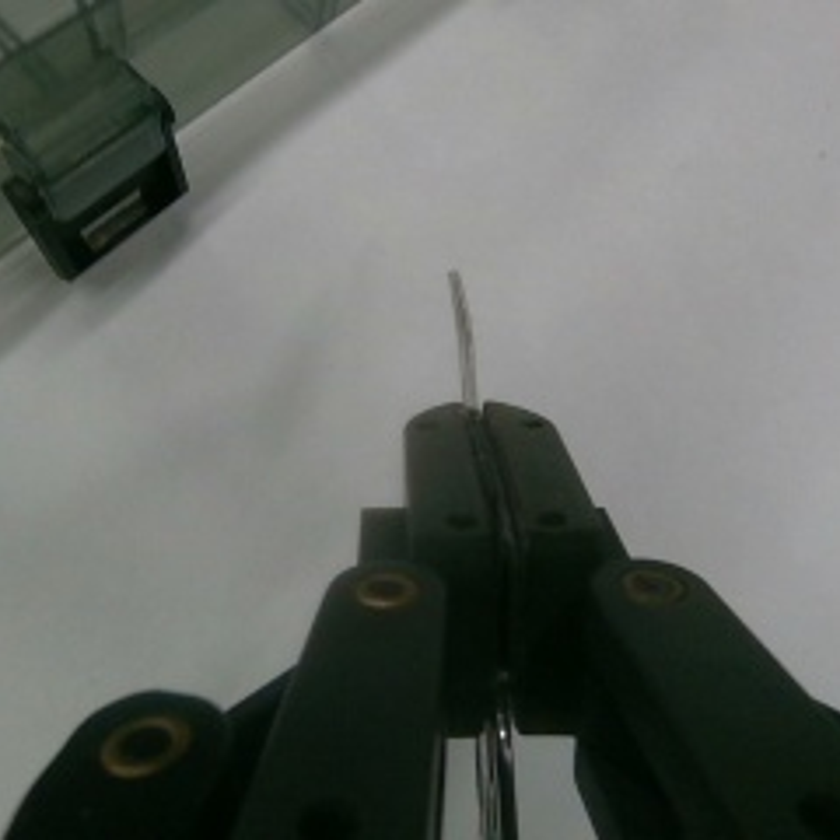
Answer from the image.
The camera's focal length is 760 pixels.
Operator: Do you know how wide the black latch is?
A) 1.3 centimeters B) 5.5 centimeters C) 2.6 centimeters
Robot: C)
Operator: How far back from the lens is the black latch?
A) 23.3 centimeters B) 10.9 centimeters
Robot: B)
